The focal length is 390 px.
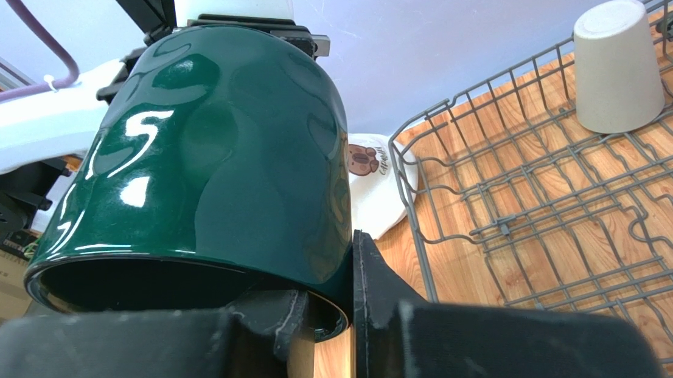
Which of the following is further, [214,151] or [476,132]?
[476,132]

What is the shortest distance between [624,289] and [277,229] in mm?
415

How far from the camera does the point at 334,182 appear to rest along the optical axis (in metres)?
0.117

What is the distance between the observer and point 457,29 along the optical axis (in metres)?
0.630

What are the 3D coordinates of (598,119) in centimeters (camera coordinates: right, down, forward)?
(31.1, -8.3, 46.6)

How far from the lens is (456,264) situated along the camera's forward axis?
0.491 m

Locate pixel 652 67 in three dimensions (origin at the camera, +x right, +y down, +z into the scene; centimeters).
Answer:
(33.4, -12.8, 41.7)

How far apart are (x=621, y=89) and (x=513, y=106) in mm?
168

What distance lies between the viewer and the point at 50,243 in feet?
0.298

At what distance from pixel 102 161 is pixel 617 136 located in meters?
0.547

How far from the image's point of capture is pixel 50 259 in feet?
0.287

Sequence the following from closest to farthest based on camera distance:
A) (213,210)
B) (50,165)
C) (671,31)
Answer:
(213,210) → (50,165) → (671,31)

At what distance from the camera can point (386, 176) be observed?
569 millimetres

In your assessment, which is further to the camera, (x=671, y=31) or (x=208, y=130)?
(x=671, y=31)

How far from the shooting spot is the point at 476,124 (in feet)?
1.998

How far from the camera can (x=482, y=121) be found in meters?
0.605

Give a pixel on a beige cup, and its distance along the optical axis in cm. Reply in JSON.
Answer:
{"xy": [614, 65], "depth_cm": 41.0}

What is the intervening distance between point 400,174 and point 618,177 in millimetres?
247
